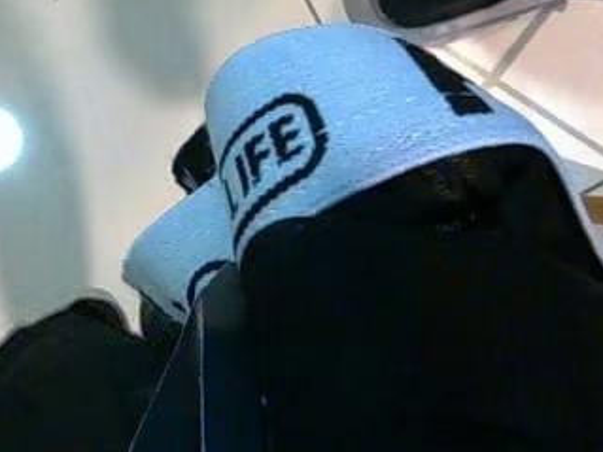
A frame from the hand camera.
Q1. The black garment at 481,422 or the surface at 443,148: which one is farther away from the camera?
A1. The surface at 443,148

Q2. The surface at 229,137 or the surface at 123,103: which one is farther away from the camera?
A2. The surface at 123,103

Q3. The surface at 486,420 or the surface at 70,243: which one is farther away from the camera?
A3. The surface at 70,243

Q4. The surface at 360,127 or the surface at 445,379: which one is farther away from the camera?
A4. The surface at 360,127

Q5. Say how far the surface at 360,127 is from the black garment at 481,422. I need it in centimeters.
A5. Around 5.3 cm

